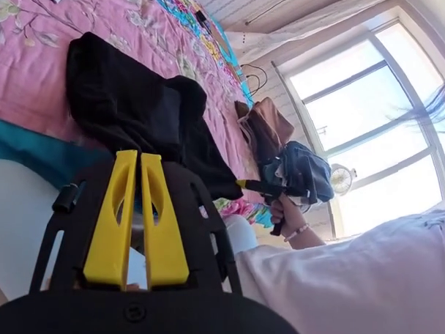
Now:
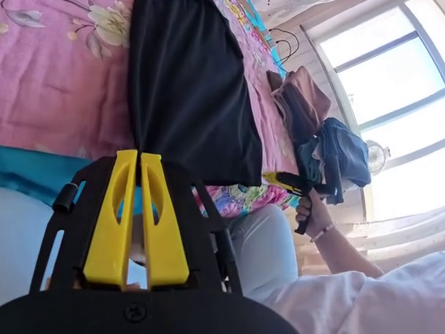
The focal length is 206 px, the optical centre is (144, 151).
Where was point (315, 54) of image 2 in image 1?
[285, 88]
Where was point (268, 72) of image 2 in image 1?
[236, 102]
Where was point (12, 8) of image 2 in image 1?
[37, 29]
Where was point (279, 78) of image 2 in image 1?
[246, 107]
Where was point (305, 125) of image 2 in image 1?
[268, 148]
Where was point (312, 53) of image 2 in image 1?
[282, 87]
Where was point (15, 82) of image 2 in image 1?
[37, 83]
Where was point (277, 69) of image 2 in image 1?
[246, 100]
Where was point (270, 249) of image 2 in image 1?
[234, 249]
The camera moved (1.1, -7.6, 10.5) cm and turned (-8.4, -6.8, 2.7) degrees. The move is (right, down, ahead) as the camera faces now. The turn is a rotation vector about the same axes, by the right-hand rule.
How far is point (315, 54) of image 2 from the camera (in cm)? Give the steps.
Same point in image 1: (285, 88)
Lens distortion: too large to triangulate
Depth: about 178.8 cm
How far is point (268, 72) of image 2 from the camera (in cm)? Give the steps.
Same point in image 1: (236, 102)
Lens distortion: too large to triangulate
Depth: about 105.7 cm
